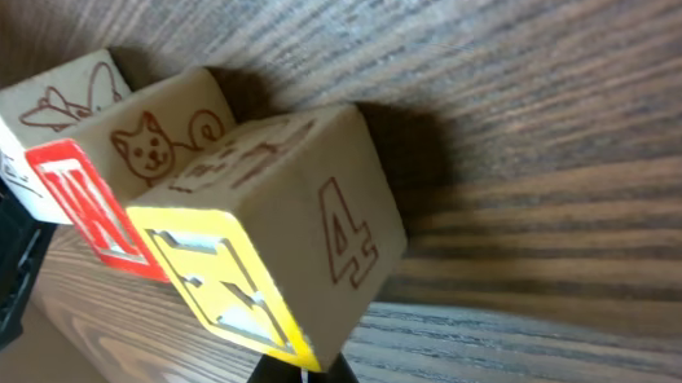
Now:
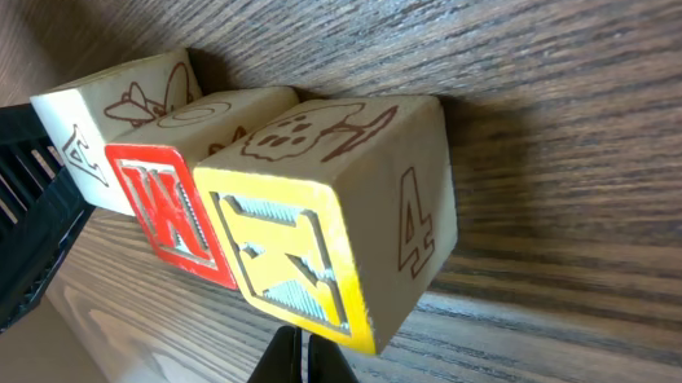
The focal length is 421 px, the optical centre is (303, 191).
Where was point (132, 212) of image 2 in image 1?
[69, 220]
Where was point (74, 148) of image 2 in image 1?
[5, 163]
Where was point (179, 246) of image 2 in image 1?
[113, 247]
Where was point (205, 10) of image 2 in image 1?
[113, 4]
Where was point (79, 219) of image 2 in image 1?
[37, 240]
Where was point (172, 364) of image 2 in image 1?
[181, 381]
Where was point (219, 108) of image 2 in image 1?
[130, 99]
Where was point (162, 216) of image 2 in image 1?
[90, 218]
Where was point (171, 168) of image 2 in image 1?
[77, 163]
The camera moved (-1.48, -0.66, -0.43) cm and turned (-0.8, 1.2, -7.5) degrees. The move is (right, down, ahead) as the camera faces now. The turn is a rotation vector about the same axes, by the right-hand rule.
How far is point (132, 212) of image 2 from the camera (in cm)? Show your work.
Match in image 1: (69, 220)
Lens distortion: small
With the camera's turn undone = (69, 220) rotated by (0.8, -1.2, 7.5) degrees = (56, 183)
Disparity in x = 56 - 132 = -76 px
Pixels from centre = 56 - 303 = -247 px
Depth = (focal length * move right - pixels from centre * move ahead) / disparity = (421 * (-1.48) - (-247) * (-0.43)) / (-76) = (-623.08 - 106.21) / (-76) = -729.29 / (-76) = 9.6 cm
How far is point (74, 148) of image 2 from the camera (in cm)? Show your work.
Match in image 1: (5, 163)
Lens distortion: small
With the camera's turn undone = (5, 163) rotated by (0.8, -1.2, 7.5) degrees = (-2, 117)
Disparity in x = -2 - 74 = -76 px
Pixels from centre = -2 - 303 = -305 px
Depth = (focal length * move right - pixels from centre * move ahead) / disparity = (421 * (-1.48) - (-305) * (-0.43)) / (-76) = (-623.08 - 131.15) / (-76) = -754.23 / (-76) = 9.9 cm
